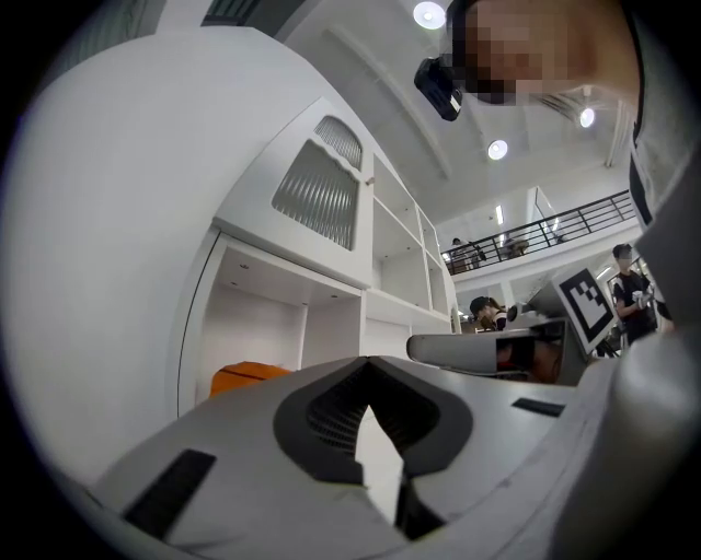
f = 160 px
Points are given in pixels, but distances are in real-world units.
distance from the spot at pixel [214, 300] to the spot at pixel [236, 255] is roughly 21.1 centimeters
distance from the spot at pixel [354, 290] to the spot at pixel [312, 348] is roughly 19.4 centimeters
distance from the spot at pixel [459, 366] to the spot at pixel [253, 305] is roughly 44.1 centimeters
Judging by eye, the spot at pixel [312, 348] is 39.1 centimeters from the camera.
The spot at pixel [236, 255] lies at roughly 20.5 centimeters from the camera.
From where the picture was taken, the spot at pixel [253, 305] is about 38.2 centimeters away.
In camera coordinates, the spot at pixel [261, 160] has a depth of 23.3 centimeters.
